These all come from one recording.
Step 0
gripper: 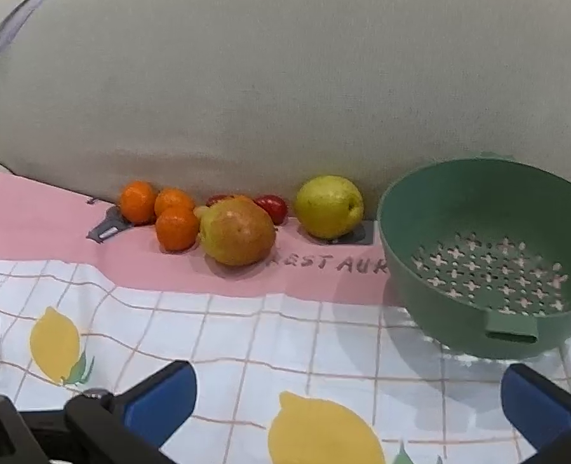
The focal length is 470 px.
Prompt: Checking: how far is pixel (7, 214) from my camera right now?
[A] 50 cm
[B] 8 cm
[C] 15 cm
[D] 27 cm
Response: A

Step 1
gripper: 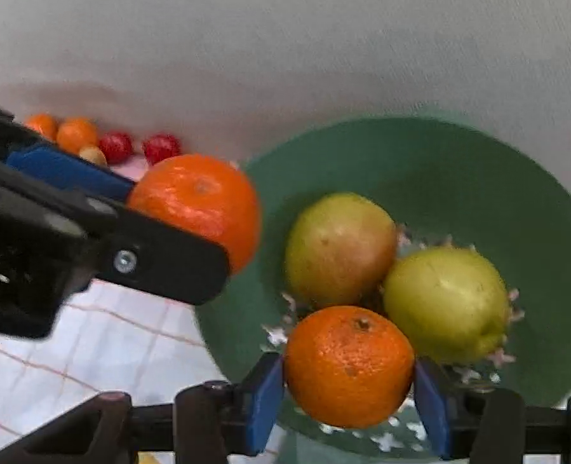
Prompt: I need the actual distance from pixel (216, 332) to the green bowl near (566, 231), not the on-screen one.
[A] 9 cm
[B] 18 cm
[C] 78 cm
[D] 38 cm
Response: B

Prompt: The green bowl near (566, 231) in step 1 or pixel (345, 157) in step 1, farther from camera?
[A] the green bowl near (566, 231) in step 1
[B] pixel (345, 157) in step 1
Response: B

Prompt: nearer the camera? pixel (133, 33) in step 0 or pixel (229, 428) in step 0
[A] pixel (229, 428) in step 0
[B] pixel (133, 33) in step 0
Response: A

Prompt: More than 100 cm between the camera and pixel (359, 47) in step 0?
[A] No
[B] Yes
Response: A

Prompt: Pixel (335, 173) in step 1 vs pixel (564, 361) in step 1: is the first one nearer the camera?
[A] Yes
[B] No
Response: B

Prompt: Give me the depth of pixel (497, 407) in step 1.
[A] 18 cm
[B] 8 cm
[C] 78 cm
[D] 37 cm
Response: B

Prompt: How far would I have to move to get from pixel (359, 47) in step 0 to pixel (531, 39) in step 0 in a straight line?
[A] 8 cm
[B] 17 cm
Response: B

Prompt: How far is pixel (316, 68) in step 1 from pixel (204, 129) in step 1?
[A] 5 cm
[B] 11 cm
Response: B

